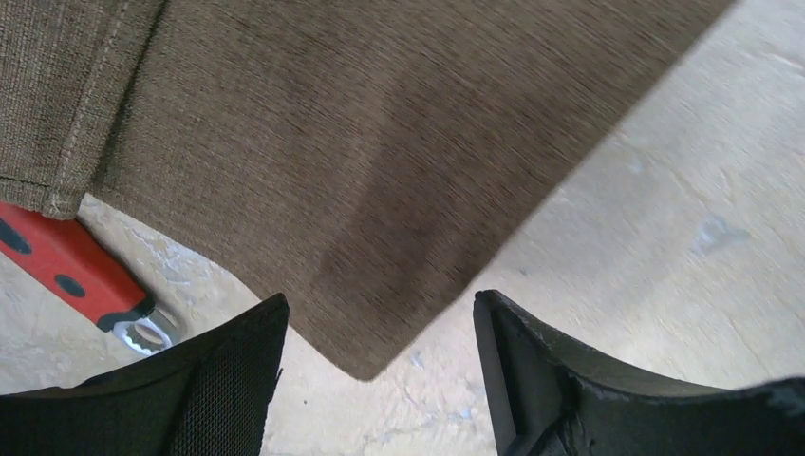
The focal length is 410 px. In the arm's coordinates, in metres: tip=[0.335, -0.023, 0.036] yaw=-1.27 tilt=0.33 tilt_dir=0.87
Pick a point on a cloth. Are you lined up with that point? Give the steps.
Cloth: pixel (339, 140)
Where the gripper would land: (397, 269)
Gap right in the picture ≈ -0.021 m
Gap up in the picture ≈ 0.051 m
Picture right, in the arm's axes = (cos(yaw), sin(yaw)) = (cos(-1.27), sin(-1.27)) = (0.296, -0.955)
Picture up, in the arm's axes = (-sin(yaw), cos(yaw)) = (0.955, 0.296)
Move = gap right × picture right + gap up × picture up = -0.021 × (0.296, -0.955) + 0.051 × (0.955, 0.296) = (0.042, 0.035) m
Goal = tip + move = (0.335, -0.023) + (0.042, 0.035) = (0.377, 0.012) m
Distance to move = √(0.042² + 0.035²) = 0.055 m
Lined up (within 0.02 m)? 0.055 ≥ 0.02, so no
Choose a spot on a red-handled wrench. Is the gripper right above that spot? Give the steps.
Red-handled wrench: pixel (51, 246)
Where the gripper would land: (397, 269)
Gap right in the picture ≈ -0.146 m
Gap up in the picture ≈ 0.002 m
Picture right, in the arm's axes = (cos(yaw), sin(yaw)) = (cos(-1.27), sin(-1.27)) = (0.296, -0.955)
Picture up, in the arm's axes = (-sin(yaw), cos(yaw)) = (0.955, 0.296)
Move = gap right × picture right + gap up × picture up = -0.146 × (0.296, -0.955) + 0.002 × (0.955, 0.296) = (-0.041, 0.140) m
Goal = tip + move = (0.335, -0.023) + (-0.041, 0.140) = (0.294, 0.117) m
Distance to move = √((-0.041)² + 0.140²) = 0.146 m
Lined up (within 0.02 m)? 0.146 ≥ 0.02, so no
